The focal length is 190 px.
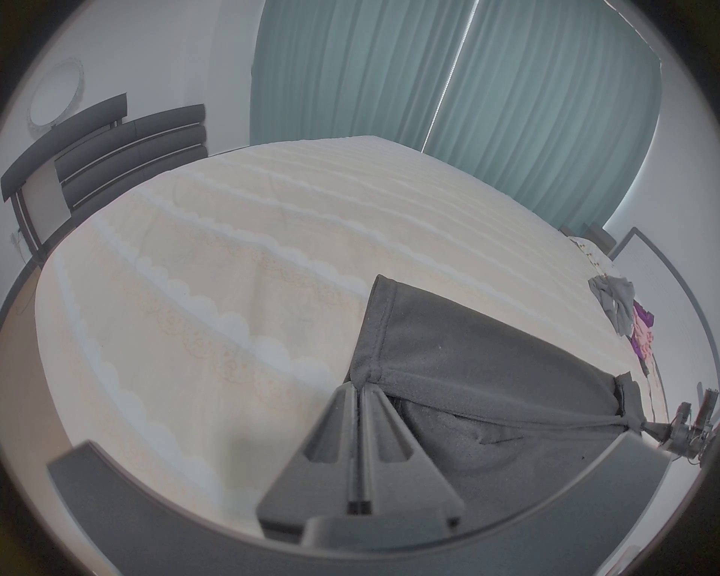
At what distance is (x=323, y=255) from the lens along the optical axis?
173 mm

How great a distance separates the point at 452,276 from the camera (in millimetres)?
206

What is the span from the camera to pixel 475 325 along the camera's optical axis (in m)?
0.150

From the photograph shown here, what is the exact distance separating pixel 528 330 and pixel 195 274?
13.28 inches

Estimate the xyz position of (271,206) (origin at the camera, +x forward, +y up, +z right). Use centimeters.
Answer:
(21.4, 10.0, -10.6)

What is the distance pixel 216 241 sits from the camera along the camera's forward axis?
0.153 meters

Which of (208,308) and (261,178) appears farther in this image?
(261,178)

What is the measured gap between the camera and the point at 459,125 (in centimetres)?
100.8

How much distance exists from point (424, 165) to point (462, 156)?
86.9 cm

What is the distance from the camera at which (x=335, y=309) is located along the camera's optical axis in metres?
0.141

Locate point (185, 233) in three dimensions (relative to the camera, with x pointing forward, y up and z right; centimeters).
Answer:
(15.0, 5.5, -17.4)

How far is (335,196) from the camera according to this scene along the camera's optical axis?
26.6 centimetres

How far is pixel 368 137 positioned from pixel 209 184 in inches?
37.84

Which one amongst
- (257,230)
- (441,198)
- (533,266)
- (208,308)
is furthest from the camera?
(441,198)

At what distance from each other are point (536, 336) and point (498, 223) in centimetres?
33.4

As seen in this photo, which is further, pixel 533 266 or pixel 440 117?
pixel 440 117

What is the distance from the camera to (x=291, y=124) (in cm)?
148.6

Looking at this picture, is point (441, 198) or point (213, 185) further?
point (441, 198)

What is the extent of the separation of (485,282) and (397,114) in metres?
1.567

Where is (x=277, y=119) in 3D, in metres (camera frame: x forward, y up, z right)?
(1.484, 1.700, -0.820)

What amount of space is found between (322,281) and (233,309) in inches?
2.76

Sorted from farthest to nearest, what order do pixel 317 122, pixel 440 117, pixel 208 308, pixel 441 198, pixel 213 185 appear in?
1. pixel 317 122
2. pixel 440 117
3. pixel 441 198
4. pixel 213 185
5. pixel 208 308

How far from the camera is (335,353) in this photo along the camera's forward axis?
119 mm
